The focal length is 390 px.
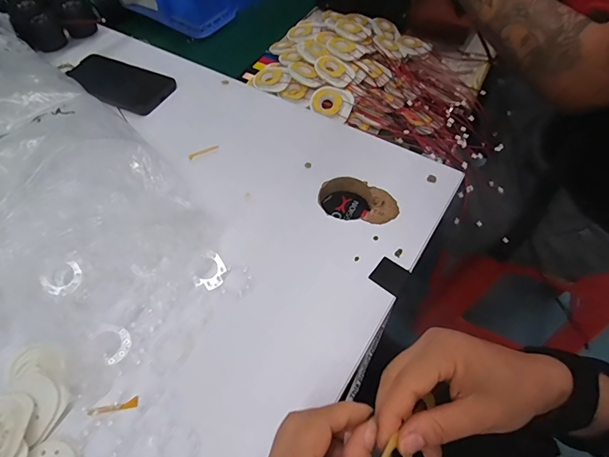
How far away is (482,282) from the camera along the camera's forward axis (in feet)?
3.56

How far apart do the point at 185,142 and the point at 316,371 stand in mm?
325

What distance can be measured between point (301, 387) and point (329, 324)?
0.06 metres

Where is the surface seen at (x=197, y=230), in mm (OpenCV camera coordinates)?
(-107, 2, 384)

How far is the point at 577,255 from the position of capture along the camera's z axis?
63.9 cm

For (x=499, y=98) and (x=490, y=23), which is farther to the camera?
(x=499, y=98)

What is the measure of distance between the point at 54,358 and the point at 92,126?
23.1 cm

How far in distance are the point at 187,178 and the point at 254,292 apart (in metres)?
0.16

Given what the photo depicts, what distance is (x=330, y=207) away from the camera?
0.46 metres

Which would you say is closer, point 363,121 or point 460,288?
point 363,121

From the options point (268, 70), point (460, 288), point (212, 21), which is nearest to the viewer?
point (268, 70)

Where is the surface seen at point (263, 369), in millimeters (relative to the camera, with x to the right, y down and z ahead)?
(-36, 122, 339)

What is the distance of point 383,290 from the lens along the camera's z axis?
370 mm

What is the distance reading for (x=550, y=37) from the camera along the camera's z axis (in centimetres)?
43.0

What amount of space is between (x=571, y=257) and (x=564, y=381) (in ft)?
1.48

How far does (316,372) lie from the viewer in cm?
34.2

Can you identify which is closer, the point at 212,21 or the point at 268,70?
the point at 268,70

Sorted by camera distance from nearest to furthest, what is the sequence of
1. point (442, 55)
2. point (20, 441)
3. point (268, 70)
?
point (20, 441) → point (268, 70) → point (442, 55)

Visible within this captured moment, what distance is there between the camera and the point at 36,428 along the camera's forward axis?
29.7 centimetres

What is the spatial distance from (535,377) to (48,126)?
1.537 feet

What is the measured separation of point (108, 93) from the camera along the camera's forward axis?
52.3cm

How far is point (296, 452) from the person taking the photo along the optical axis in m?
0.23

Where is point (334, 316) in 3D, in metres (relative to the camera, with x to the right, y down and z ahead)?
(0.028, 0.082, 0.367)
